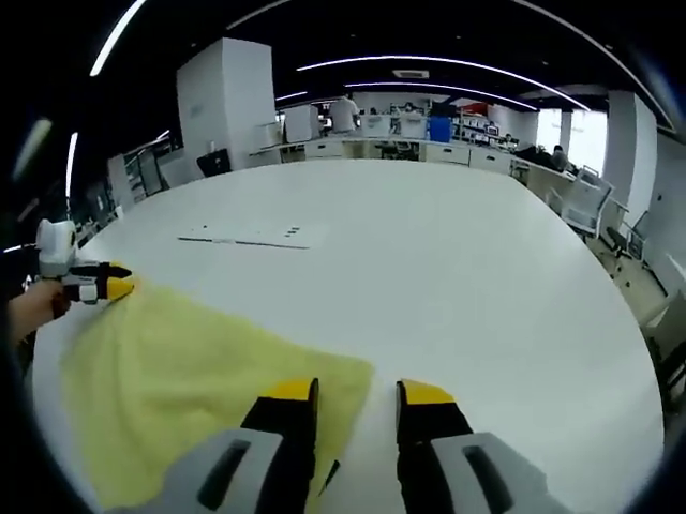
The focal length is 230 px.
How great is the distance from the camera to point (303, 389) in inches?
3.70

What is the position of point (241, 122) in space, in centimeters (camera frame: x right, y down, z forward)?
(-135.3, -185.2, 202.9)

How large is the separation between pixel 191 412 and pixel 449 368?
0.559ft

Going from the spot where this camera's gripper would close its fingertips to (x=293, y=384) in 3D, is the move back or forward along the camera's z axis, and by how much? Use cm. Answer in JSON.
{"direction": "back", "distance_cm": 3.1}

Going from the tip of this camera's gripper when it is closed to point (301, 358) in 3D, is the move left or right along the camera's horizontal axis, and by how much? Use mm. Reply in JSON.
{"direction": "left", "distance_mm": 45}

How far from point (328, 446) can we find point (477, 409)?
0.285 feet

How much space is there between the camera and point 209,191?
2.085 feet

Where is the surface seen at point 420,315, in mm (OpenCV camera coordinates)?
(51, 31, 166)

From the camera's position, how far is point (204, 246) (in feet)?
0.941

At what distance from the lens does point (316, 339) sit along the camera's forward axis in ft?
0.503

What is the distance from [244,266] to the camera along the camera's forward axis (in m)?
0.235

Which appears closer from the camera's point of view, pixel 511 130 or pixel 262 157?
pixel 262 157

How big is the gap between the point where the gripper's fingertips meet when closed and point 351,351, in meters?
0.022

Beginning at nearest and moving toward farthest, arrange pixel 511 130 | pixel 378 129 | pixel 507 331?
1. pixel 507 331
2. pixel 378 129
3. pixel 511 130

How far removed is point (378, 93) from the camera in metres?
4.839

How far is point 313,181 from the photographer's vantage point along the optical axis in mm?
507

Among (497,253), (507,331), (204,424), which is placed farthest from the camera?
(497,253)

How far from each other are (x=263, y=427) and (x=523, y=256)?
11.70 inches

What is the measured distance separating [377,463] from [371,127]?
7.232 feet

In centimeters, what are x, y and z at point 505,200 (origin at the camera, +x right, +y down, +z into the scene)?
(32.0, -15.7, 38.1)

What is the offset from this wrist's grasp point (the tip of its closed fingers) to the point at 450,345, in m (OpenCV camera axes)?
(0.056, -0.007, 0.014)

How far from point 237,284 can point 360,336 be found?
13.9cm

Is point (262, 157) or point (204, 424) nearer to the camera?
point (204, 424)

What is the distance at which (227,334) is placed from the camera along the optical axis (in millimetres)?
153

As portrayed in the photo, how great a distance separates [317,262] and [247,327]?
9.9 centimetres

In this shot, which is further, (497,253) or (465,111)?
(465,111)

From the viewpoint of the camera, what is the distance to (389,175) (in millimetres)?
517
